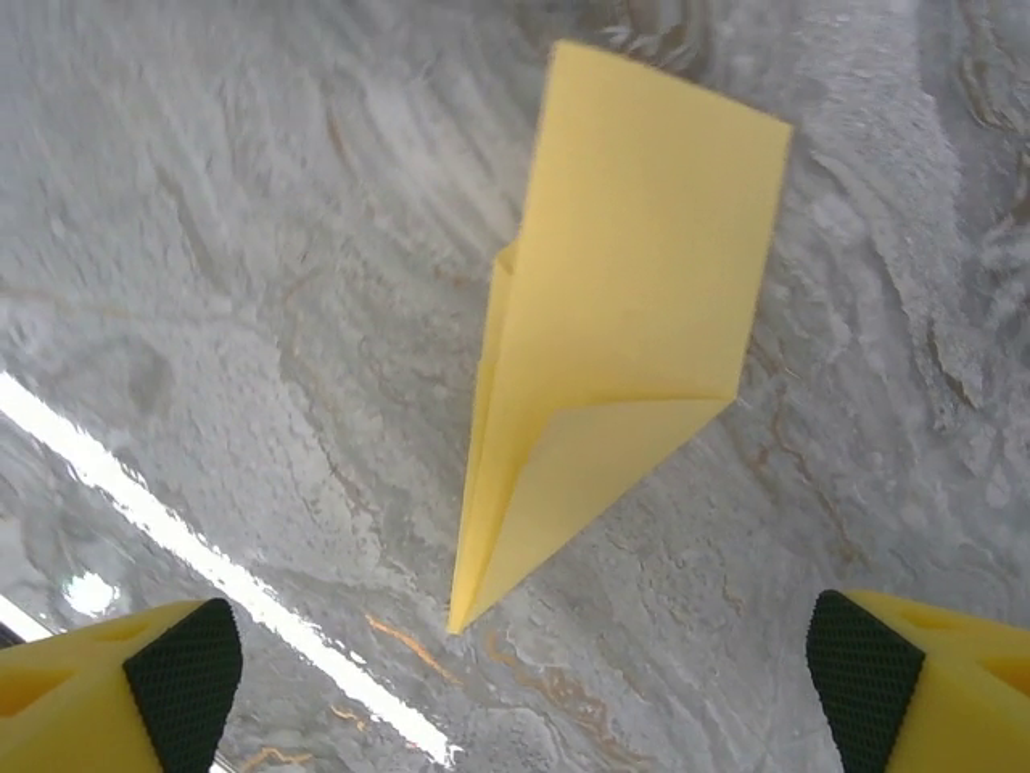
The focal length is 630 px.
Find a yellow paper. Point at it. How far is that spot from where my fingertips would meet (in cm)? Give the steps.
Where the fingertips would meet: pixel (524, 625), depth ≈ 9.3 cm
Yellow paper: pixel (623, 290), depth ≈ 20.6 cm
Ahead = object depth − fingertip depth = 20.6 − 9.3 = 11.3 cm
Right of the fingertips ≈ 3.4 cm
Down from the fingertips ≈ -6.7 cm
Total distance = √(ahead² + right² + down²) = √(11.3² + 3.4² + (-6.7)²) = 13.6 cm
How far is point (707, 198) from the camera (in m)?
0.21
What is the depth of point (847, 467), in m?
0.24
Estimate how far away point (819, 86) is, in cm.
24.1
